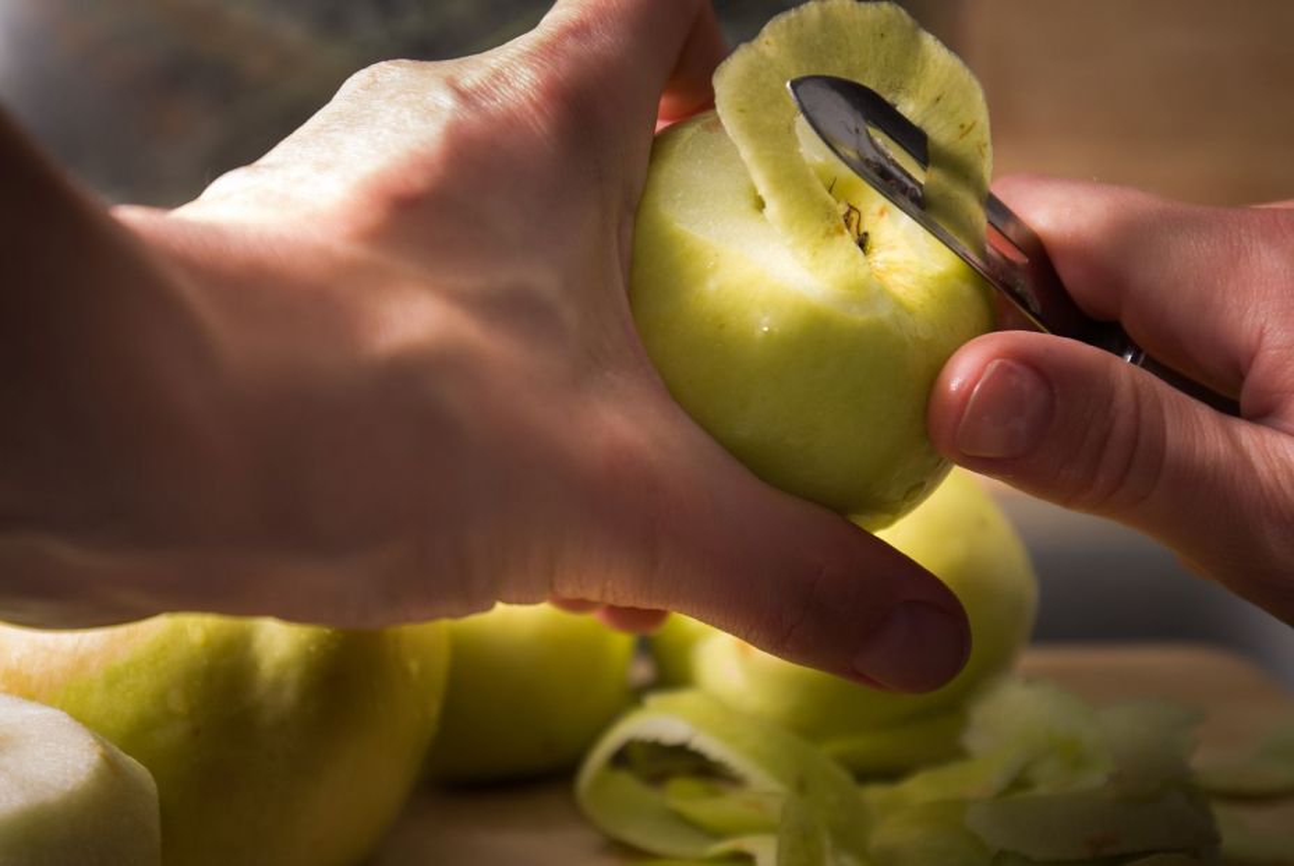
Question: what depth is the vegetable peeler at (1004, 234) at
Answer: About 0.42 m.

